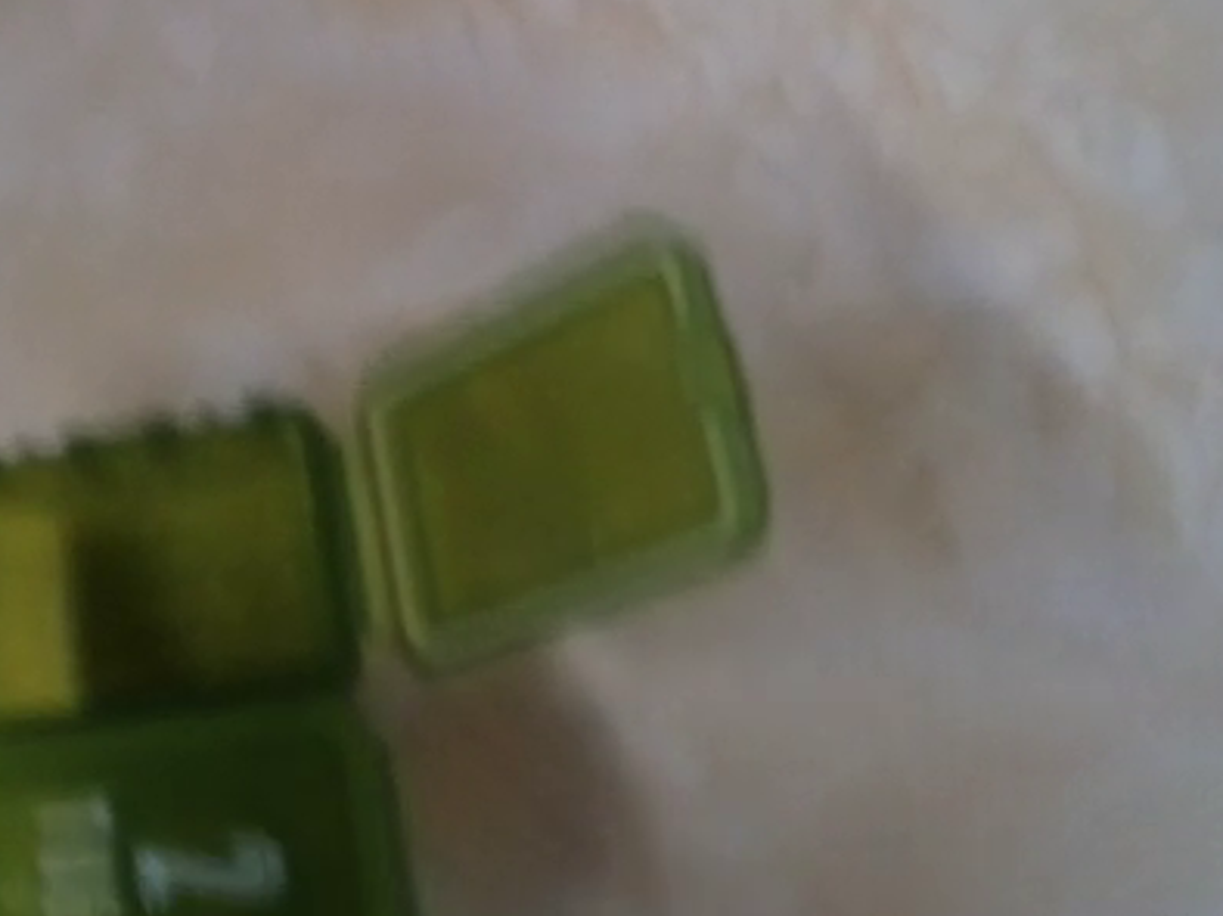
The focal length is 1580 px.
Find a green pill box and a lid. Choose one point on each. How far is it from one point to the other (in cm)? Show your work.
Green pill box: pixel (162, 594), depth ≈ 13.8 cm
Lid: pixel (554, 448), depth ≈ 13.1 cm
Gap in the image plane ≈ 3.7 cm
Depth gap = 13.8 - 13.1 = 0.7 cm
Total distance = √(gap in the image plane² + depth gap²) = √(3.7² + 0.7²) = 3.8 cm
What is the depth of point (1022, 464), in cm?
15.6
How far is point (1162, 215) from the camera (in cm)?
16.4
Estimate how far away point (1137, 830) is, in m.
0.14
